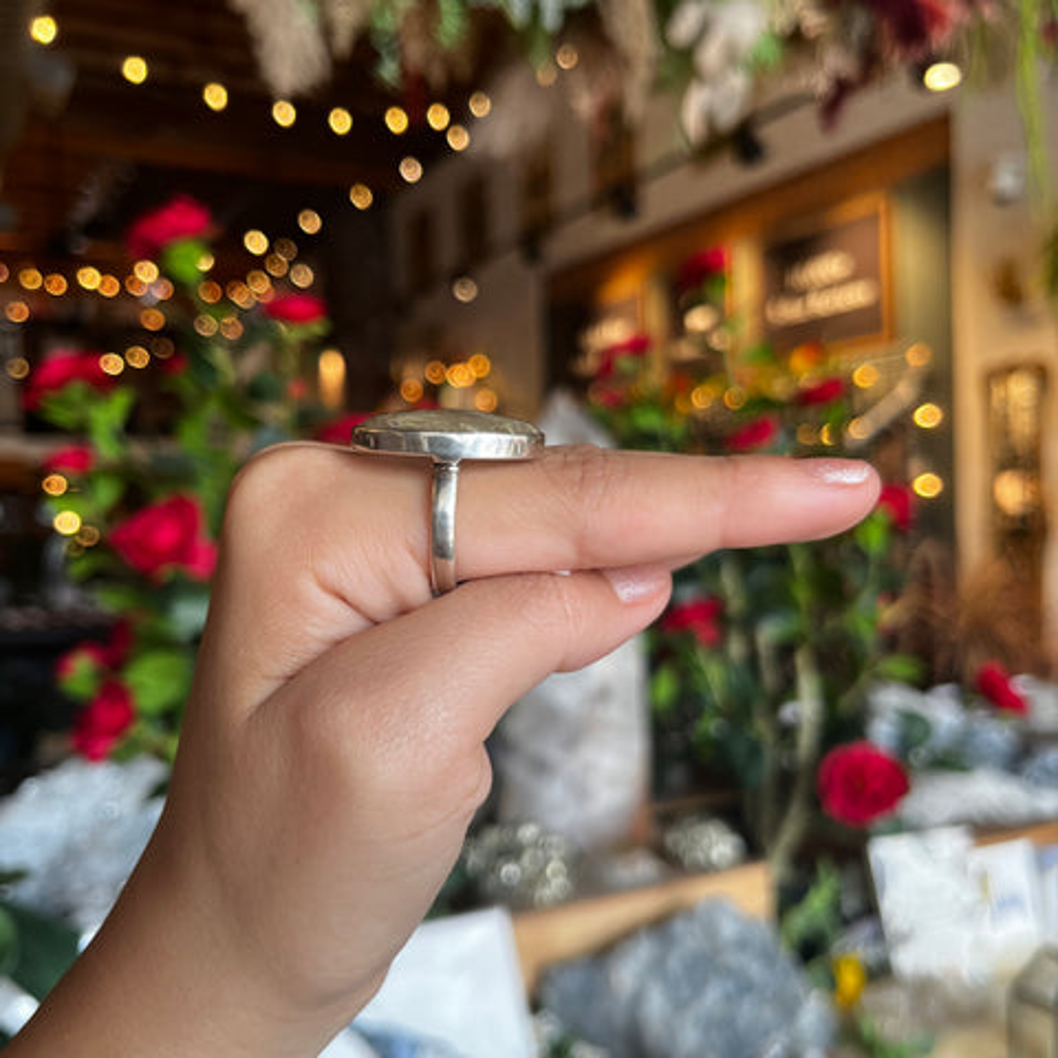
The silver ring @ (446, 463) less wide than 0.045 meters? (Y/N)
Y.

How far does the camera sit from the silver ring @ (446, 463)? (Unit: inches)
8.2 inches.

